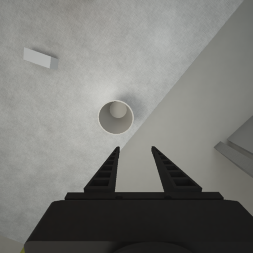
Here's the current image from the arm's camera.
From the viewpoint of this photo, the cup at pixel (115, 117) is 41 cm away.
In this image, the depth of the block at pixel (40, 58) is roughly 32 cm.
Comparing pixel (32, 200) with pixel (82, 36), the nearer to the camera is pixel (82, 36).
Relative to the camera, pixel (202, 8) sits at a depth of 32 cm.
